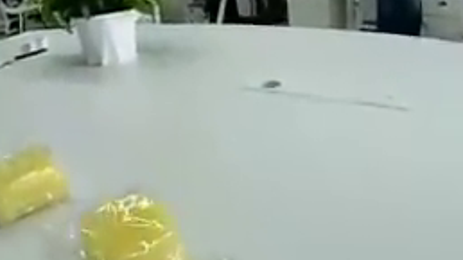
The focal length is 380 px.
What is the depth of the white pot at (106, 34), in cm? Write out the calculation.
Actual span ≈ 13.3 cm
Edge pixels: (81, 41), (134, 36)
Apparent span = √((134 − 81)² + (41 − 36)²) = 53 px
Distance = focal length × actual span / apparent span = 380 × 13.3 / 53 = 95.4 cm
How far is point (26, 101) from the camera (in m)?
0.735
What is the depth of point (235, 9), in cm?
440.5
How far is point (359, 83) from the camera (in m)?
0.649
